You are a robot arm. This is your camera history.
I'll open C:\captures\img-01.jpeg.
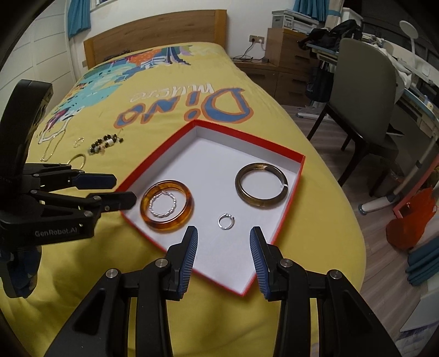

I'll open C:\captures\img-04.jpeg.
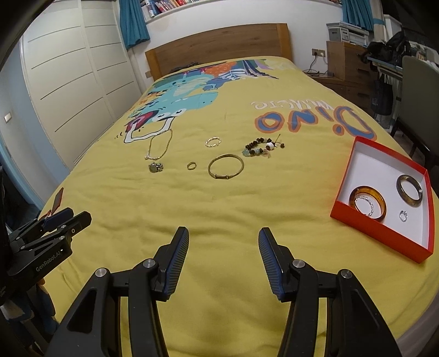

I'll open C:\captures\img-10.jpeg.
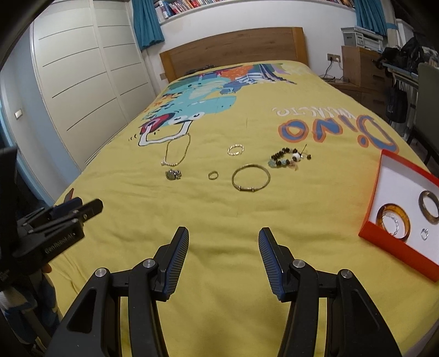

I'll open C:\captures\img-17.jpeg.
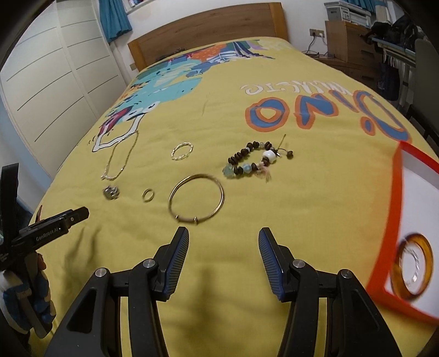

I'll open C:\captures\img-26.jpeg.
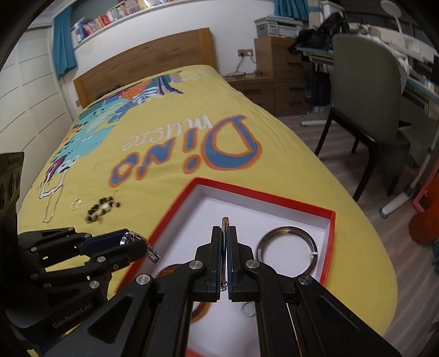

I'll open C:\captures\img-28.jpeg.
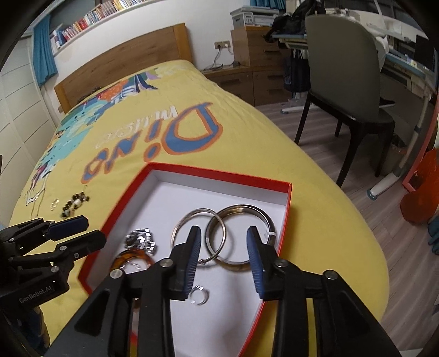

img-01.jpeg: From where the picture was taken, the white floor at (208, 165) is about 266 millimeters away.
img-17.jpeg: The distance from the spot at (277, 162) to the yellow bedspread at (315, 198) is 66 millimeters.
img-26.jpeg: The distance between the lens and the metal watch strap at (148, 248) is 139 millimeters.
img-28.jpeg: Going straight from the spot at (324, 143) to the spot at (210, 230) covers 1173 millimeters.
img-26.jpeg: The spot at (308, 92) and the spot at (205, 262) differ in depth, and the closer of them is the spot at (205, 262).
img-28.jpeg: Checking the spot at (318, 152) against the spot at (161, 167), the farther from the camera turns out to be the spot at (318, 152).
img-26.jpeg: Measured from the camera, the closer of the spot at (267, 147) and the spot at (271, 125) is the spot at (267, 147).
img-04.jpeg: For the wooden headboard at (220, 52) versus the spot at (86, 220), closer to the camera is the spot at (86, 220).
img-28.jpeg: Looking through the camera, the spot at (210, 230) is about 180 millimeters away.
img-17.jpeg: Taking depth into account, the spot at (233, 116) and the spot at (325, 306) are 302 millimeters apart.
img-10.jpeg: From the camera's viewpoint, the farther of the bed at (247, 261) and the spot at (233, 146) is the spot at (233, 146).
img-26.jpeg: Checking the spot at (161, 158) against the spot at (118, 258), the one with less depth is the spot at (118, 258).
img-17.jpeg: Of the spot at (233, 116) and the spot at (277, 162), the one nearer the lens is the spot at (277, 162).
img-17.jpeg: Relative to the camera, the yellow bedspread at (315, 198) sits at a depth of 158 millimeters.
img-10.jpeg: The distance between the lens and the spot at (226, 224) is 246 millimeters.
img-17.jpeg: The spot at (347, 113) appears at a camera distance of 220 millimeters.
